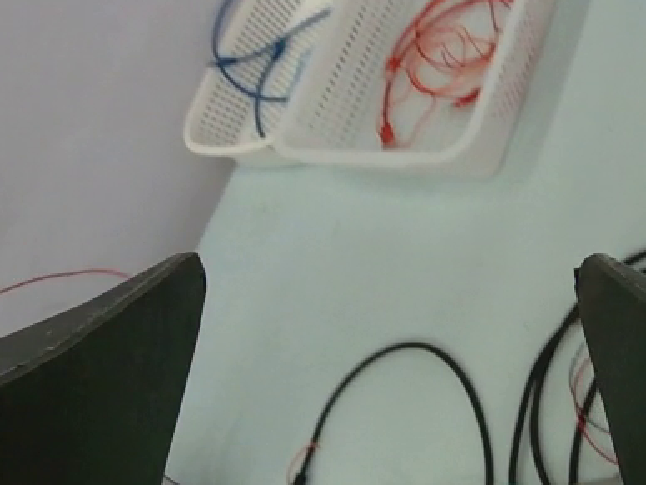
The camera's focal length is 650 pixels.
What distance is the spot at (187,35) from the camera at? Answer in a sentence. From where the picture was taken, the spot at (187,35) is about 35.7 inches away.
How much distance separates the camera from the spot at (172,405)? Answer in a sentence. The distance between the lens and the spot at (172,405) is 5.3 inches.
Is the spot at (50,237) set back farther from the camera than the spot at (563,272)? Yes
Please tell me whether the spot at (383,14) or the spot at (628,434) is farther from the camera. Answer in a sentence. Of the spot at (383,14) and the spot at (628,434), the more remote from the camera is the spot at (383,14).
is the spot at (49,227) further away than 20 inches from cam Yes
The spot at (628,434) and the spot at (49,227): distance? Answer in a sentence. As the crow flies, the spot at (628,434) to the spot at (49,227) is 31.7 inches.
